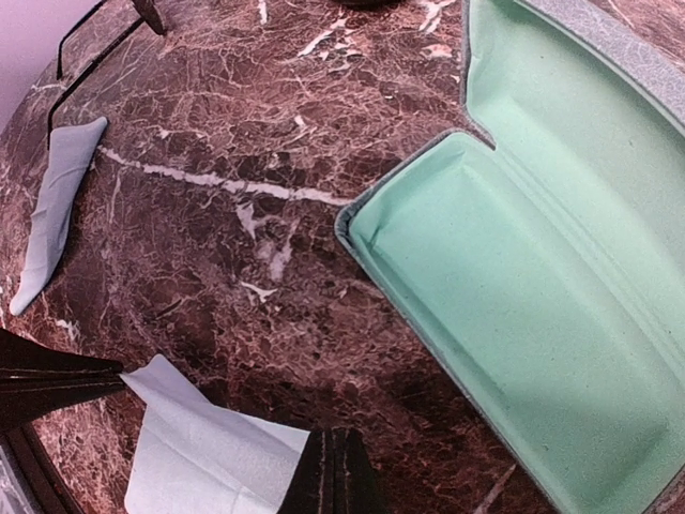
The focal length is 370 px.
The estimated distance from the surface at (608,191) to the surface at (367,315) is 3.9 in.
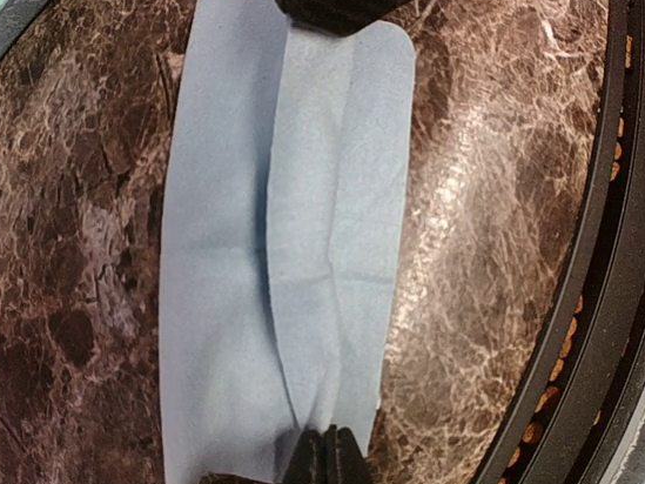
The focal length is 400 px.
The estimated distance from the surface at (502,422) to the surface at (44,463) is 5.8 in.
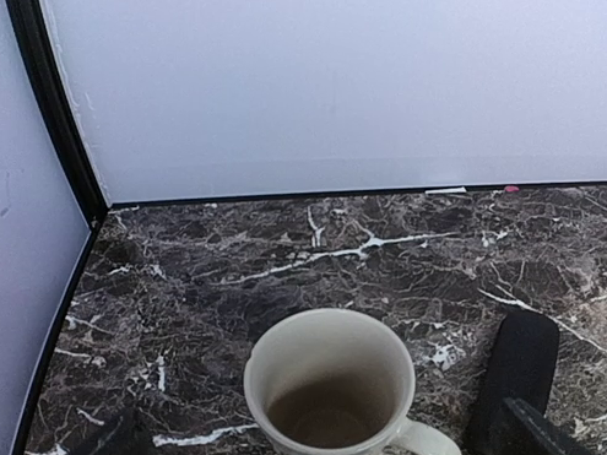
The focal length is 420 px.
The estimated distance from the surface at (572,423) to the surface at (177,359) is 14.8 in.
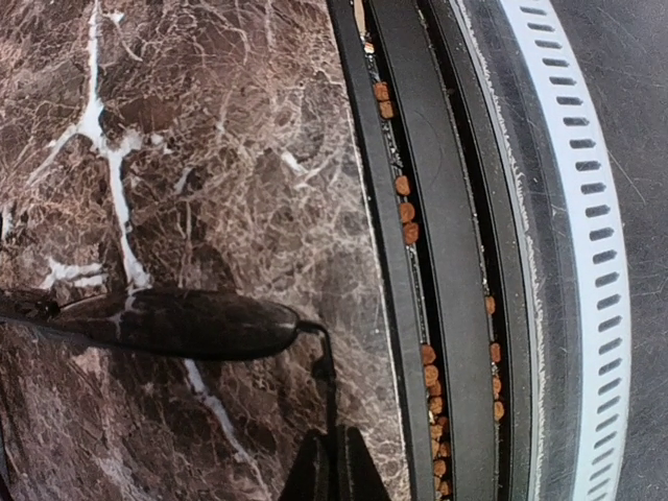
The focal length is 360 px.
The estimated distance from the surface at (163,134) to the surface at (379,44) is 3.9 in.
